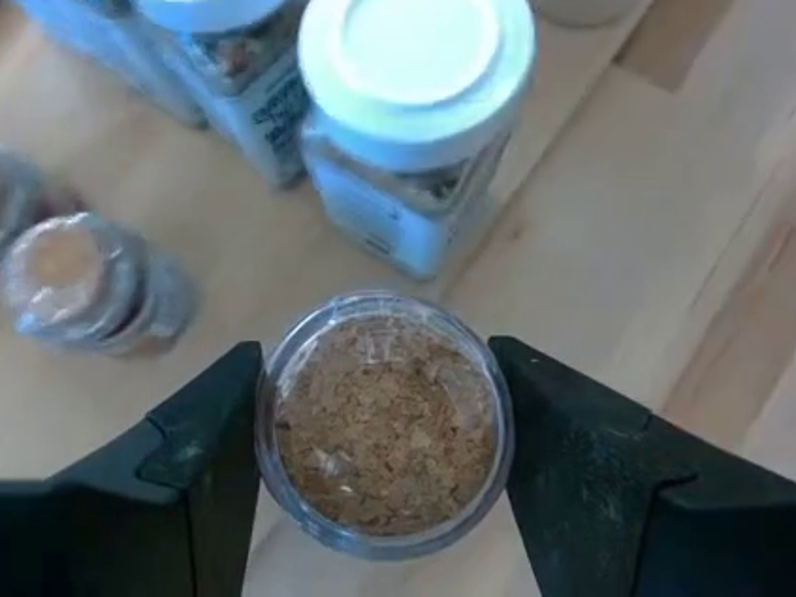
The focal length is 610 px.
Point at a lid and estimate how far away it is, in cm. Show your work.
Position in the image: (418, 21)
Opposite edges: (308, 90), (531, 16)
Size in the image = √((531 - 308)² + (90 - 16)²) = 235 px
Actual size ≈ 4.5 cm
Depth = focal length · actual size / size in the image = 610 · 4.5 / 235 = 11.7 cm
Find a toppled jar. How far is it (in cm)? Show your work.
Position in the image: (96, 292)
Opposite edges: (83, 347), (114, 225)
Size in the image = √((114 - 83)² + (347 - 225)²) = 126 px
Actual size ≈ 3.7 cm
Depth = focal length · actual size / size in the image = 610 · 3.7 / 126 = 17.9 cm
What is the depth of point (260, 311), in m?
0.22
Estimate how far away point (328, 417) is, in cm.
8.9
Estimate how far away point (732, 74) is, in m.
0.26
